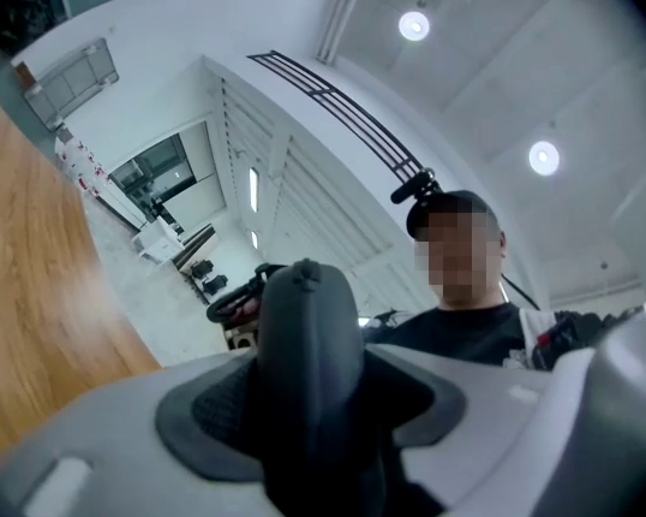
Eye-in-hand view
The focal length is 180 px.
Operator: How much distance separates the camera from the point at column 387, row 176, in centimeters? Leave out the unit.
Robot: 158.8
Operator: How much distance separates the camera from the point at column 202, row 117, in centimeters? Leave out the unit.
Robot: 213.3
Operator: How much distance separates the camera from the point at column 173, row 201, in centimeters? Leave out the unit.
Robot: 315.5
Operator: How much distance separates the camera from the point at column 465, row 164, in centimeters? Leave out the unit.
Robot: 239.5
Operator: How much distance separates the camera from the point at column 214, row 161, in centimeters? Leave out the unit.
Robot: 330.7
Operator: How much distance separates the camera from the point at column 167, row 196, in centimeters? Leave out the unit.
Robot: 300.2
